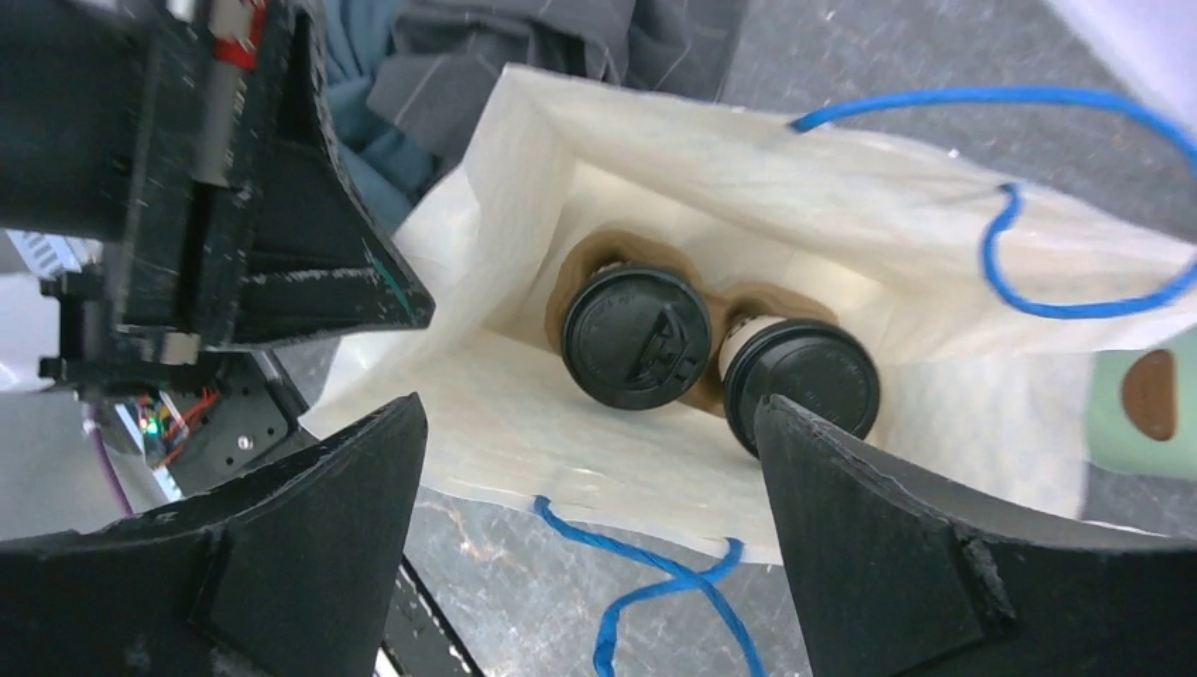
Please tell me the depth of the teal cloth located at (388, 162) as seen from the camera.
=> approx. 0.48 m
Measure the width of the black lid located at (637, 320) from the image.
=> approx. 0.08 m
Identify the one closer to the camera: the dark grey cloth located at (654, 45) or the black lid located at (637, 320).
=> the black lid
